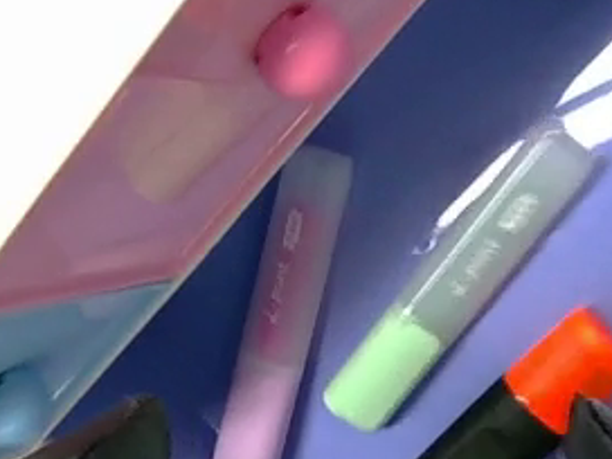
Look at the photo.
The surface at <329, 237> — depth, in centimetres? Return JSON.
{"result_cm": 29.7}

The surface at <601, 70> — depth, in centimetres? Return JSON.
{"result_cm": 26.7}

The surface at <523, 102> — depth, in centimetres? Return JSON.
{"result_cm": 27.8}

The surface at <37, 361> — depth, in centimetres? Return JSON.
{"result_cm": 22.2}

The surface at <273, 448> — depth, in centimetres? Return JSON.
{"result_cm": 30.4}

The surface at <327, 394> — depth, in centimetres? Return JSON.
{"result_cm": 29.6}

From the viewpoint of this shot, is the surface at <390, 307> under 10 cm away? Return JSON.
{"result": false}

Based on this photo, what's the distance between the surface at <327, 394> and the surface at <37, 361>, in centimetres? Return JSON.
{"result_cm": 10.7}

